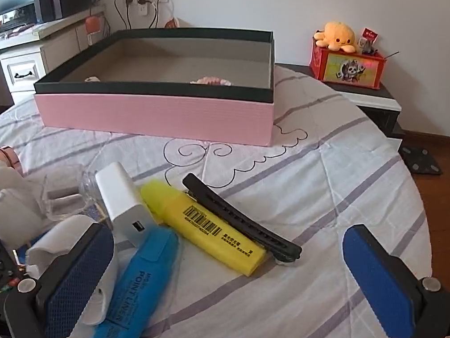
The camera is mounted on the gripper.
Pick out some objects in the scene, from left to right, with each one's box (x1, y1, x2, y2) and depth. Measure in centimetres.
white computer mouse: [26, 214, 118, 325]; 12.1 cm
pink cardboard box: [34, 28, 274, 146]; 24.1 cm
clear plastic container: [41, 164, 93, 221]; 19.8 cm
white power adapter: [95, 162, 156, 246]; 16.1 cm
yellow highlighter: [140, 179, 266, 276]; 18.6 cm
black hair clip: [182, 174, 302, 264]; 15.5 cm
red box: [310, 41, 387, 90]; 111.4 cm
orange octopus plush toy: [314, 22, 357, 53]; 105.9 cm

